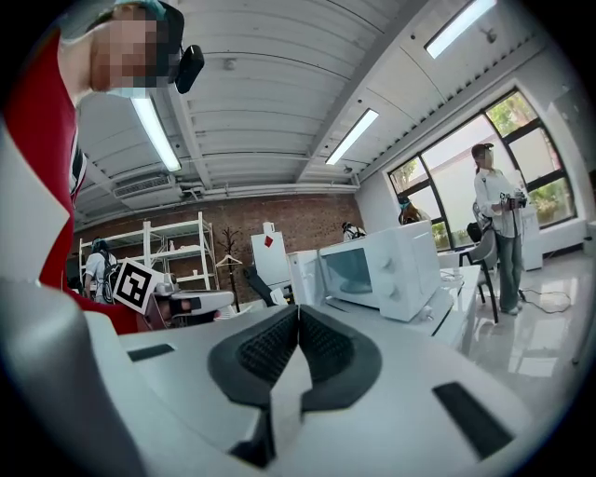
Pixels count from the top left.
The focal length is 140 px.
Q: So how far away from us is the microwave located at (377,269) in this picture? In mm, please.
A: Its depth is about 355 mm.
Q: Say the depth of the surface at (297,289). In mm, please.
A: I'd estimate 364 mm.
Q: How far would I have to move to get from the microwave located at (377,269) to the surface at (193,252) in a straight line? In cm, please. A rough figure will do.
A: 254 cm or so.
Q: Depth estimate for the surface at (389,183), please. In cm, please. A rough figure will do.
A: That's 291 cm.
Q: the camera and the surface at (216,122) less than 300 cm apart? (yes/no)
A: Yes
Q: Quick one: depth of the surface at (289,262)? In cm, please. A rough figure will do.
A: Roughly 38 cm from the viewpoint.
